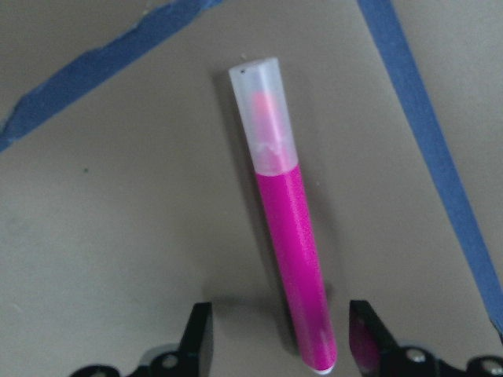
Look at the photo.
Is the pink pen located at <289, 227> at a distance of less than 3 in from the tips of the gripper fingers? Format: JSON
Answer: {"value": true}
